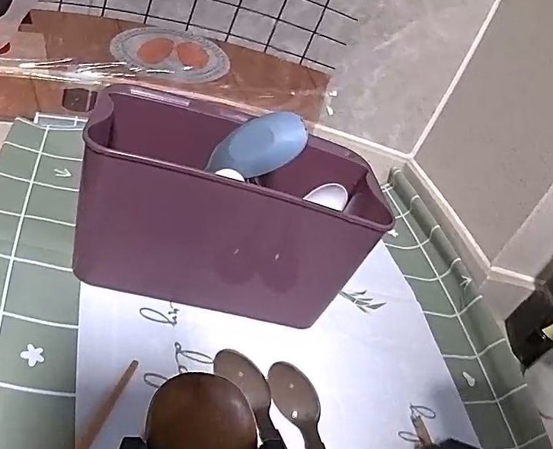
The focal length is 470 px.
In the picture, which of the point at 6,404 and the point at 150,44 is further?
the point at 150,44

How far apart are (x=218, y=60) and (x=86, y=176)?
258 mm

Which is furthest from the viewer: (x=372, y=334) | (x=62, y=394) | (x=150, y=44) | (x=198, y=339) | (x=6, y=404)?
(x=150, y=44)

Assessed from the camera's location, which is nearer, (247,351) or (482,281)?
(247,351)

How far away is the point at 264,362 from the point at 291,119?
155 millimetres

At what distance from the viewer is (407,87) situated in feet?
1.715

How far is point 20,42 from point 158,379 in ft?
1.136

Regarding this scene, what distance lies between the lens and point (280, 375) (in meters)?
0.293

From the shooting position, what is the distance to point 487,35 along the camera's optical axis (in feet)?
1.584

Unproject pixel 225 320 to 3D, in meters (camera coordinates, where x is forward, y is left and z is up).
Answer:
(0.314, 0.034, -0.065)

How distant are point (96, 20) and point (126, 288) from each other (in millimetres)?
269

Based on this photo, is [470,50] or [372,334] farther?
[470,50]

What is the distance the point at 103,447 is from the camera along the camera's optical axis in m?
0.206

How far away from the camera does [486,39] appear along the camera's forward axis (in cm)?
48.4

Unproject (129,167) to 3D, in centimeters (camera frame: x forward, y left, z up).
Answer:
(23.6, 7.5, 3.1)

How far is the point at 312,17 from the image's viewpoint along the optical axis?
0.447 metres

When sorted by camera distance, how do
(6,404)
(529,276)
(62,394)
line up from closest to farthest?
(6,404), (62,394), (529,276)

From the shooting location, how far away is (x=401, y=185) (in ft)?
1.822

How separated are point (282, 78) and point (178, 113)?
0.697 feet

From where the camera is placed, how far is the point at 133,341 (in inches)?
10.56

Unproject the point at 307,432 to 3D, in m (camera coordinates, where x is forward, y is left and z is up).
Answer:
(0.265, -0.021, -0.125)

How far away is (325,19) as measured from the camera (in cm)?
45.1

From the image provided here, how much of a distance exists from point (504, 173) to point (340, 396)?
11.74 inches
